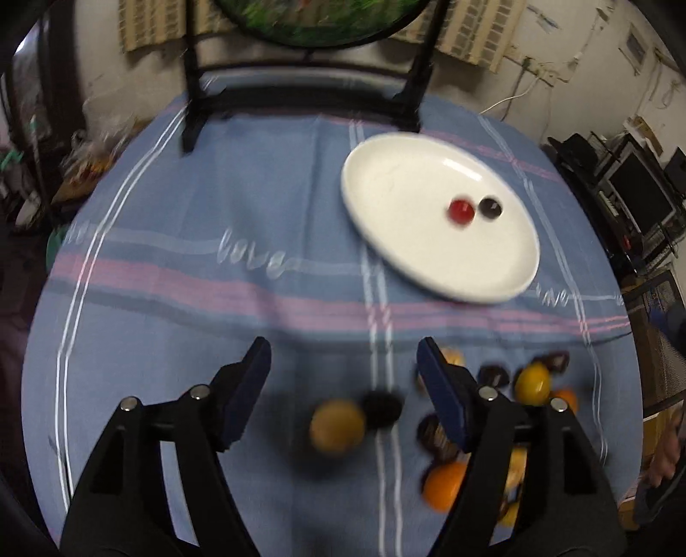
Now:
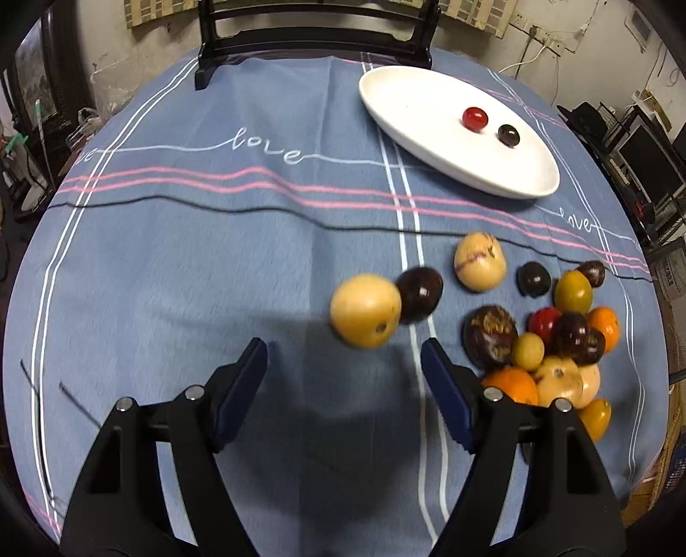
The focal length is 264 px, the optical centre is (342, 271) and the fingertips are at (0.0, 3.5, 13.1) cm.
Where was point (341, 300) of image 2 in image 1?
[315, 430]
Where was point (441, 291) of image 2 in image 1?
[402, 409]
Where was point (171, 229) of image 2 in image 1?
[167, 342]
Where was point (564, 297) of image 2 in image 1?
[523, 392]
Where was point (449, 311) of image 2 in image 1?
[409, 418]
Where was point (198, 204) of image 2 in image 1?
[189, 315]
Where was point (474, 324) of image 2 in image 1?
[427, 434]
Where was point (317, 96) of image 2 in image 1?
[299, 187]
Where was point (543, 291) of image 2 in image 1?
[504, 383]
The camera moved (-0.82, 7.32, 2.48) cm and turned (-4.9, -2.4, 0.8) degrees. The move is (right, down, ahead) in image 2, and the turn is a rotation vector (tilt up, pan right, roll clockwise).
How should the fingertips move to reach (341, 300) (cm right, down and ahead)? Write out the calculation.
In image 1: (315, 430)
Lens distortion: too large to triangulate
Estimated depth ~ 12.7 cm
Right of the camera = (x - centre x) * depth / focal length = (341 - 342) * 12.7 / 264 = 0.0 cm
Down from the camera = (y - centre y) * depth / focal length = (300 - 271) * 12.7 / 264 = 1.4 cm
From the fingertips = (right, down, depth) - fingertips = (0.0, 1.4, 12.7) - (0.0, 3.5, 13.1) = (0.0, -2.1, -0.4) cm
Is that point where the fingertips would close? no
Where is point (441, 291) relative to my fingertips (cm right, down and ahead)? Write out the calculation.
In image 1: (402, 409)
Lens distortion: too large to triangulate
Estimated depth ~ 14.3 cm
Right of the camera ~ 5.6 cm
Down from the camera ~ 1.1 cm
From the fingertips = (right, down, depth) - fingertips = (5.6, 1.1, 14.3) - (0.0, 3.5, 13.1) = (5.6, -2.4, 1.2) cm
Is that point where the fingertips would close? no
